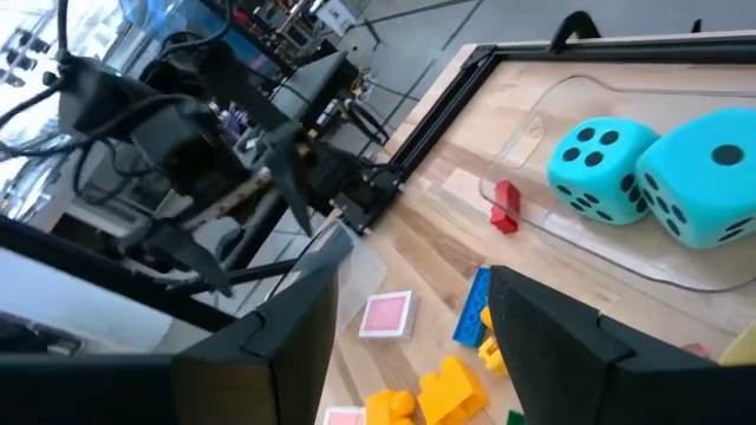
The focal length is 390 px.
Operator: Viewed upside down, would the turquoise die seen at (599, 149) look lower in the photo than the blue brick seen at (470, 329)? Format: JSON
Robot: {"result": "yes"}
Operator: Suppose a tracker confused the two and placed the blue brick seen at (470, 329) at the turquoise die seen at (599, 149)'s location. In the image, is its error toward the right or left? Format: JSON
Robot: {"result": "right"}
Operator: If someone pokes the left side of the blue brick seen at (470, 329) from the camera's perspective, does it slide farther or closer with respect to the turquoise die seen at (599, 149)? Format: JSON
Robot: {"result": "closer"}
